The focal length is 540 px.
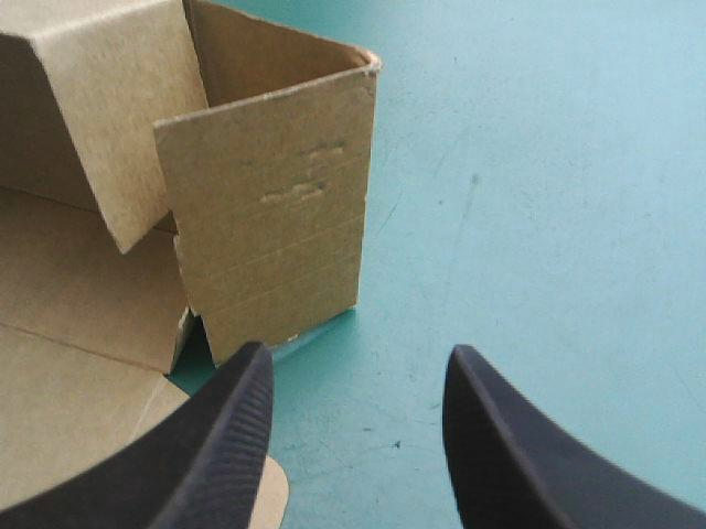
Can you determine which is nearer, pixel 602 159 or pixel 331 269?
pixel 331 269

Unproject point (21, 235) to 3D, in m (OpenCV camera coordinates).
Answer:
(-0.232, -0.003, 0.386)

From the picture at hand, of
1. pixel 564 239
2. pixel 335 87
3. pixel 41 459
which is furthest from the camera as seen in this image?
pixel 564 239

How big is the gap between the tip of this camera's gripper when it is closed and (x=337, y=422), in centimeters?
22.0

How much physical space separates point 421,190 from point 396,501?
223mm

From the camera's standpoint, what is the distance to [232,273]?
27.8 centimetres

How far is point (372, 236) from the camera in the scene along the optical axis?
402 mm

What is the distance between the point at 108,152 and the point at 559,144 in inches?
13.75

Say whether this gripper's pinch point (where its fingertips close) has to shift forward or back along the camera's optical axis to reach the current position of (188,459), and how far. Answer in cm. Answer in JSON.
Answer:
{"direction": "back", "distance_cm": 4.8}

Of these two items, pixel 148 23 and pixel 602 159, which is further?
pixel 602 159

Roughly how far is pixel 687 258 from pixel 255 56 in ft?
1.092

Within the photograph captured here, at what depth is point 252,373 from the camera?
0.101 meters

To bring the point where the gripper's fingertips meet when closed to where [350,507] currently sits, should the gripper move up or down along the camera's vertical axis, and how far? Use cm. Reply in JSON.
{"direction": "down", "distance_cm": 11.7}

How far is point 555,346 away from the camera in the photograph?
1.177 ft

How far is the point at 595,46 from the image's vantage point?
1.739 feet

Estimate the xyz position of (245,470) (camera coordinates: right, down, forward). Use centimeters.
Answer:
(-1.9, 4.1, 9.8)

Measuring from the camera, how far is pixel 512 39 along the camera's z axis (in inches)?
20.93

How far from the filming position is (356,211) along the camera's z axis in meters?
0.296

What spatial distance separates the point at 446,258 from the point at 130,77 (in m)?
0.235

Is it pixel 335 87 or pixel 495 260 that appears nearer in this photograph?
pixel 335 87

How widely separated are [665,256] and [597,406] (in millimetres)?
134

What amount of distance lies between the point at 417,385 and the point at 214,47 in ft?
0.781

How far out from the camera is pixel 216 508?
0.080m

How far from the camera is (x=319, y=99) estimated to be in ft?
0.759

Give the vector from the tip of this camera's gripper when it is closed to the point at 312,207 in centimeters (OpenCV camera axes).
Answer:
(-2.1, -4.8, 15.2)

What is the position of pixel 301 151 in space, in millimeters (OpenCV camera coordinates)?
(-23, -39, 245)

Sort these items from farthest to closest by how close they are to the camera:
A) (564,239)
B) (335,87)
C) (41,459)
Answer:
(564,239), (41,459), (335,87)
